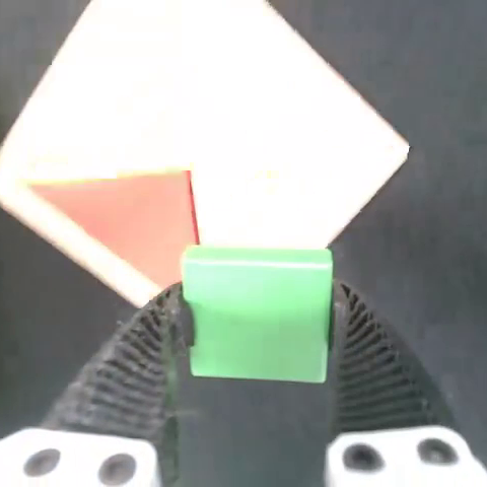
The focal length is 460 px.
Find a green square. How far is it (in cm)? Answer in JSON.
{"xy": [260, 301], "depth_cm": 11.9}
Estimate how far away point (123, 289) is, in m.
0.202
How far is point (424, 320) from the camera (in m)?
0.209
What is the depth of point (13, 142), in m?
0.182
